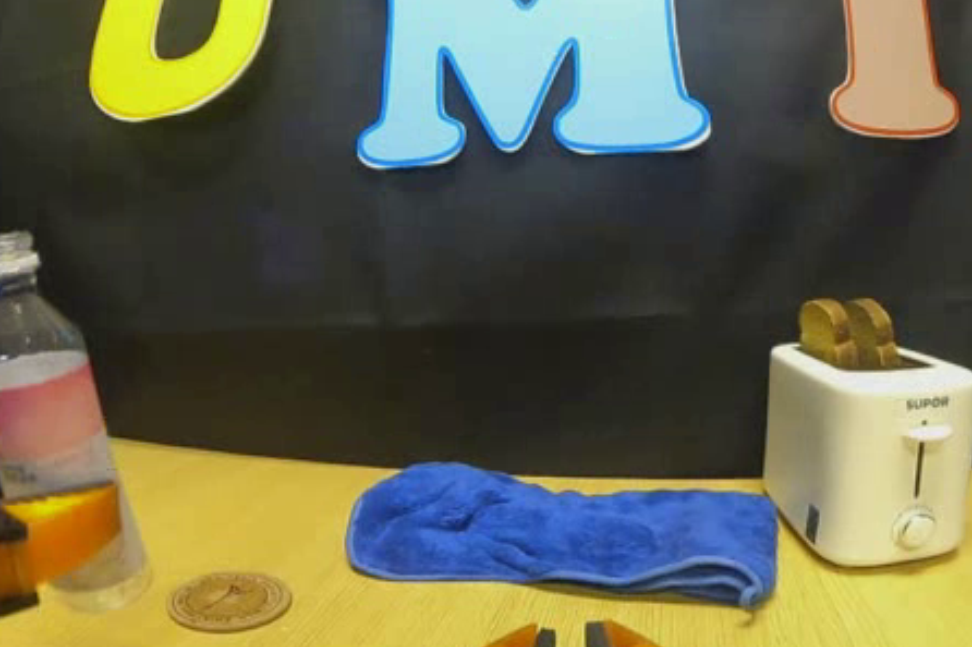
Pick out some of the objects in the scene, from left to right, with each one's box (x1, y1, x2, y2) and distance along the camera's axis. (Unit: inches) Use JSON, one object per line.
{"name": "round brown coaster", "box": [168, 573, 290, 632], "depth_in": 15.8}
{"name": "blue towel", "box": [347, 464, 776, 610], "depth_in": 20.6}

